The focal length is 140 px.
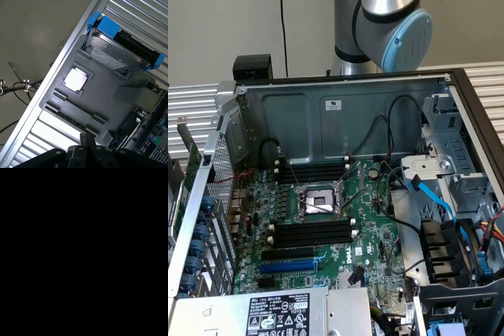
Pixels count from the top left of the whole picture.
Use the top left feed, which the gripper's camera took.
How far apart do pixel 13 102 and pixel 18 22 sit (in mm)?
705

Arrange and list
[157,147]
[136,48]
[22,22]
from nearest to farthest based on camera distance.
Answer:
[136,48] < [157,147] < [22,22]

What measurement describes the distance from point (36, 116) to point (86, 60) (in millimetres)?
185

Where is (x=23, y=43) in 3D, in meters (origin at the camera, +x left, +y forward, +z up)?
(0.525, 1.174, 0.354)

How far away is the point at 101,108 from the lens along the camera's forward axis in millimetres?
339

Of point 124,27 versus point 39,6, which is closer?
point 124,27

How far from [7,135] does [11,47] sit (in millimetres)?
781

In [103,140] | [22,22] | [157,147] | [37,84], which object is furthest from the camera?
[22,22]

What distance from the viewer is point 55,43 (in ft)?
3.914

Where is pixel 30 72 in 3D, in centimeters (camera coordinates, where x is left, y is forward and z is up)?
(46.6, 117.5, 10.3)

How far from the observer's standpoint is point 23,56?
3.847ft

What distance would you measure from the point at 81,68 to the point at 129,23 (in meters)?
0.168

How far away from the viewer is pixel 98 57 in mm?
288

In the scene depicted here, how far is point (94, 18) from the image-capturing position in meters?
0.176

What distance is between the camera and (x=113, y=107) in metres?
0.342

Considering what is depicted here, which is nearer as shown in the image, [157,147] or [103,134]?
[157,147]

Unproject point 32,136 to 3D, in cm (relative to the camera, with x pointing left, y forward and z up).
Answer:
(12.9, 33.7, -13.4)

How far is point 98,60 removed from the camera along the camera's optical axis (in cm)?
30.8

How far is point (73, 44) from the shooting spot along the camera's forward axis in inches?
13.52

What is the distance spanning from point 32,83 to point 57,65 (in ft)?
1.788

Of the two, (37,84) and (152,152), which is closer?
(152,152)

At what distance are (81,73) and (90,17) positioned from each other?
155 mm

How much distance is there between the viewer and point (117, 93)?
321 mm
